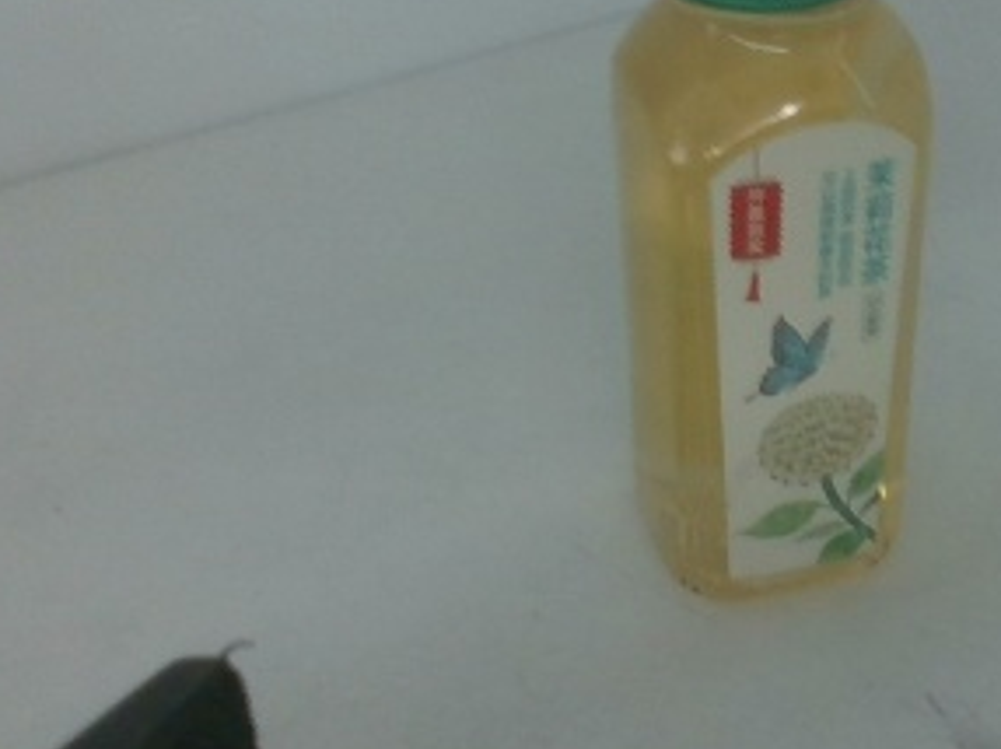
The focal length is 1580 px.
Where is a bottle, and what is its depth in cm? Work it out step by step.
Location: (771, 89)
Edge pixels: (621, 161), (925, 161)
Size in pixels = 925 - 621 = 304 px
Actual size ≈ 6.1 cm
Distance from the camera = focal length × actual size / size in pixels = 1580 × 6.1 / 304 = 31.7 cm
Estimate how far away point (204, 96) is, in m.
0.581
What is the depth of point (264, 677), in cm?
37.6
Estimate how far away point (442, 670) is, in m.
0.375
